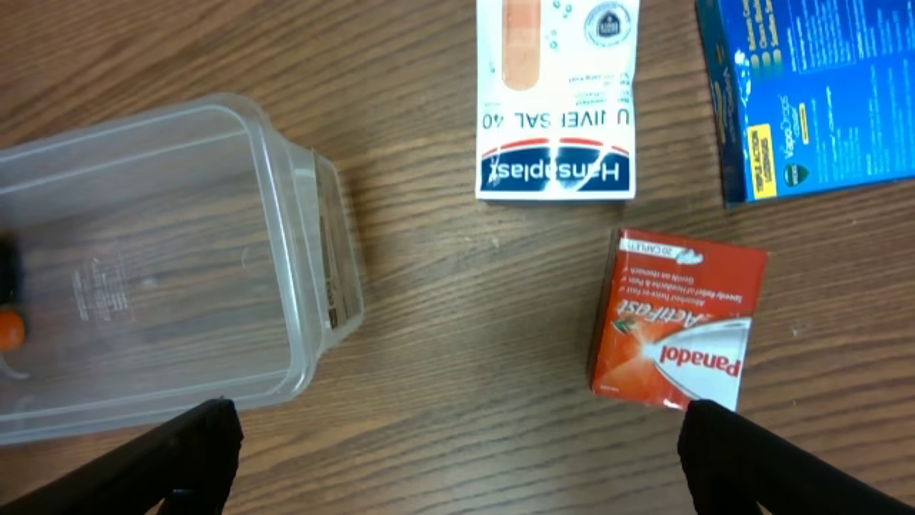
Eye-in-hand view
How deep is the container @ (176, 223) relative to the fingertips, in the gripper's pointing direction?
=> 21.9 cm.
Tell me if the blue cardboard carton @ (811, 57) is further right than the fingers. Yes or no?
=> Yes.
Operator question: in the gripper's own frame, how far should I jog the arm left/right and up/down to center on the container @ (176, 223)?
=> Left: 18.8 cm, then down: 3.9 cm.
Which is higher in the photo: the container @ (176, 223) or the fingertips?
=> The container @ (176, 223).
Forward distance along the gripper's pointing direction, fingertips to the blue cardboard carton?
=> 16.3 cm.
